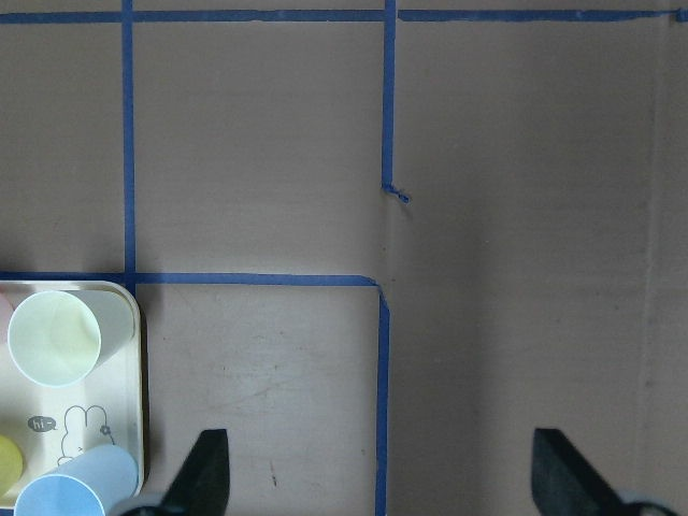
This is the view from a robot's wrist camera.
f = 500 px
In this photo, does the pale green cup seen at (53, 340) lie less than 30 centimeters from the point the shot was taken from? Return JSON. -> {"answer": false}
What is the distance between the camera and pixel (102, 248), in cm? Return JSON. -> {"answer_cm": 47.3}
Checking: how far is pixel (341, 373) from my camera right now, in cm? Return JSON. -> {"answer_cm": 47.1}
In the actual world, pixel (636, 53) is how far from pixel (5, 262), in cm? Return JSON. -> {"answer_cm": 61.7}
